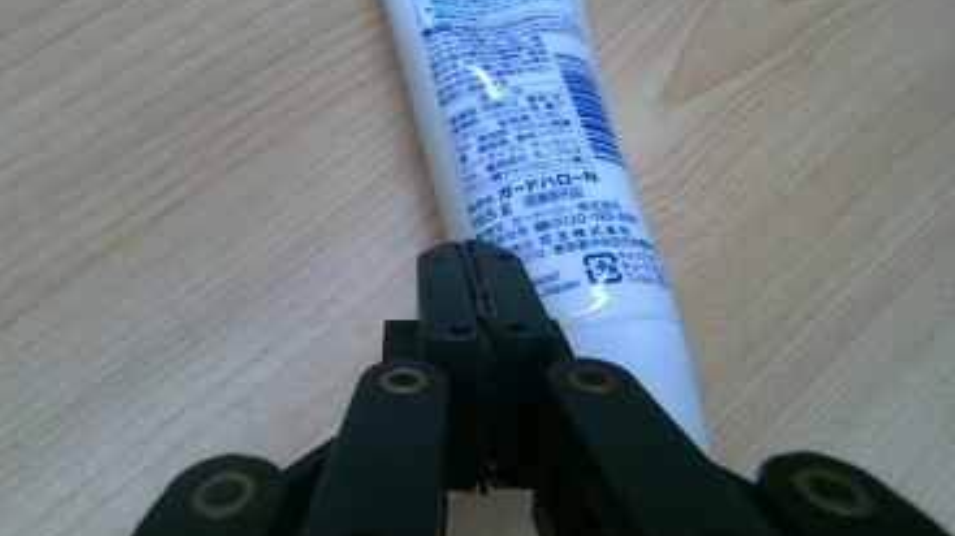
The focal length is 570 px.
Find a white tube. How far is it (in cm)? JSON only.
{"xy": [482, 3], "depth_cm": 14.1}
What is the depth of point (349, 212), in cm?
14.3
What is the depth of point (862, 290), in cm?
14.3
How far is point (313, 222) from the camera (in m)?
0.142
